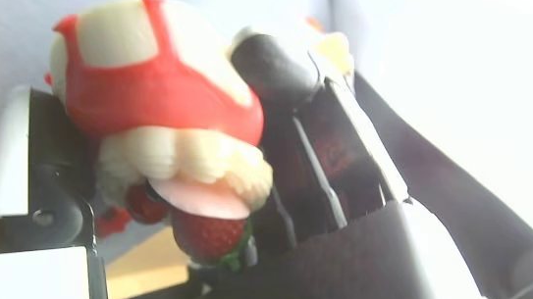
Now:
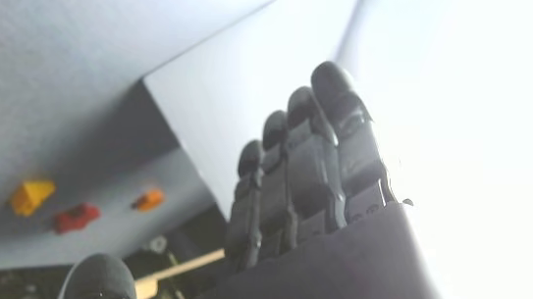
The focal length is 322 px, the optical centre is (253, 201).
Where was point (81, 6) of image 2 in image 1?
[3, 5]
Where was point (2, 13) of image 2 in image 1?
out of view
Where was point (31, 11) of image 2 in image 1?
out of view
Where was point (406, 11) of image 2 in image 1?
out of view
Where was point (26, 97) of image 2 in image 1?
out of view
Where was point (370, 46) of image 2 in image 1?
out of view
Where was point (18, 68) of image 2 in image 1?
out of view
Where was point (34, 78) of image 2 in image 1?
out of view
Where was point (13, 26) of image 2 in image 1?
out of view
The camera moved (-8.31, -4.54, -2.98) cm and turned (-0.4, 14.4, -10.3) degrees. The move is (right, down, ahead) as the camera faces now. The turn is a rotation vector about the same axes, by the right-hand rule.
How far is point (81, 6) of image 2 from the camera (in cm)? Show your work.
Same point in image 1: (3, 5)
Lens distortion: small
With the camera's turn undone = (3, 5) rotated by (0.4, -14.4, 10.3) degrees = (-107, -113)
Disparity in x = -107 - 81 = -188 px
Pixels from centre = -107 - 253 = -360 px
Depth = (focal length * move right - pixels from centre * move ahead) / disparity = (322 * (-8.31) - (-360) * (-2.98)) / (-188) = (-2675.82 - 1072.8) / (-188) = -3748.62 / (-188) = 19.9 cm
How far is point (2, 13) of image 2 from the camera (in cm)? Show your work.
Same point in image 1: out of view, so can't triangulate
Estimated depth: about 17.1 cm
